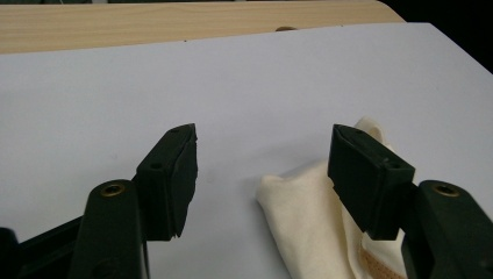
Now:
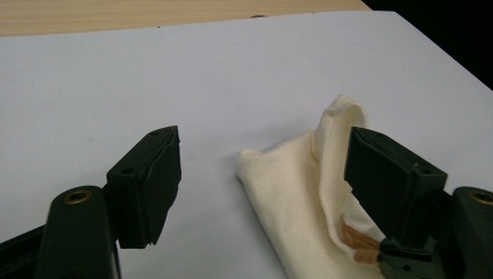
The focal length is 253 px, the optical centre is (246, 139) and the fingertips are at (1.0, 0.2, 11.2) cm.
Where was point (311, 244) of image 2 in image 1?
out of view
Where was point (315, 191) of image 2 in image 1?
[339, 222]
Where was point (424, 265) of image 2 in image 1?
out of view
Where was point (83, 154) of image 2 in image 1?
[108, 171]
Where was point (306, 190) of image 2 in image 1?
[329, 221]
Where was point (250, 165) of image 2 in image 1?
[272, 193]
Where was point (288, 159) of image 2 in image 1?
[311, 188]
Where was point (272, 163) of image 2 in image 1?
[295, 192]
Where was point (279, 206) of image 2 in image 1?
[300, 238]
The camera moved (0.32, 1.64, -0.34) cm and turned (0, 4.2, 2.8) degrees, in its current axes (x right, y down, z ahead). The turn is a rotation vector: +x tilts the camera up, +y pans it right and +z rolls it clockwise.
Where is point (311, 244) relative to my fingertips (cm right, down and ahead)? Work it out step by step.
In image 1: out of view, so can't triangulate
Estimated depth ≈ 14.9 cm
Right of the camera = (x − centre x) × depth ÷ focal length = (311 − 246) × 14.9 ÷ 253 = 3.8 cm
Down from the camera = (y − centre y) × depth ÷ focal length = (244 − 139) × 14.9 ÷ 253 = 6.2 cm
Offset = (right, down, depth) − fingertips = (3.8, 6.2, 14.9) − (1.0, 0.2, 11.2) = (2.8, 6.0, 3.7) cm
If I closed now, would that point be between the fingertips? no
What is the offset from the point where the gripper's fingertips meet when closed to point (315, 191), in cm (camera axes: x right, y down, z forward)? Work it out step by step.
In image 1: (339, 222)
Lens distortion: small
Corrected for the turn = (339, 222) rotated by (0, -4.2, -2.8) degrees = (322, 216)
Disparity in y = 216 − 191 = 25 px
Pixels from centre = 216 − 139 = 77 px
Depth = (focal length × move down − pixels from centre × move ahead) ÷ disparity = (253 × 1.64 − 77 × (-0.34)) ÷ 25 = (414.92 − (-26.18)) ÷ 25 = 441.1 ÷ 25 = 17.6 cm
Right of the camera = (x − centre x) × depth ÷ focal length = (315 − 246) × 17.6 ÷ 253 = 4.8 cm
Down from the camera = (y − centre y) × depth ÷ focal length = (191 − 139) × 17.6 ÷ 253 = 3.6 cm
Offset = (right, down, depth) − fingertips = (4.8, 3.6, 17.6) − (1.0, 0.2, 11.2) = (3.8, 3.4, 6.4) cm
If I closed now, would that point be between the fingertips? no
